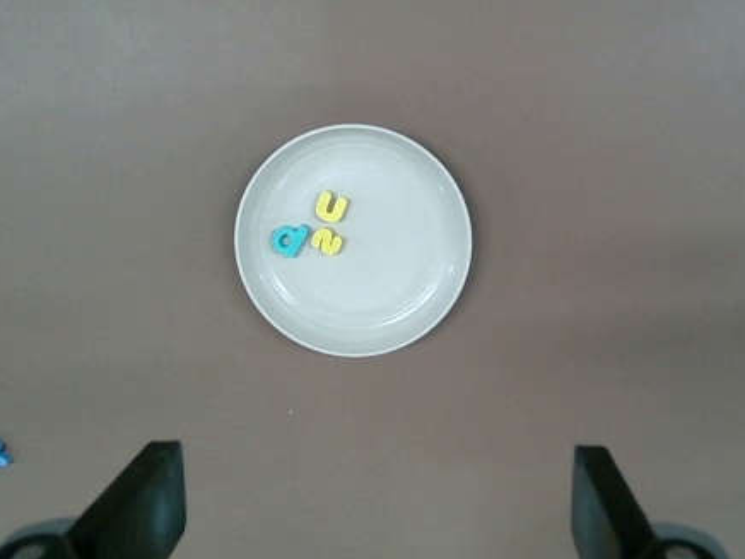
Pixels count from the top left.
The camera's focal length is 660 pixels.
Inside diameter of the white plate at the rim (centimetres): 18.6 centimetres
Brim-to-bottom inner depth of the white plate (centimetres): 1.8 centimetres
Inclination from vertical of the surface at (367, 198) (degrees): 88°
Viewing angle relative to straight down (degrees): 15°
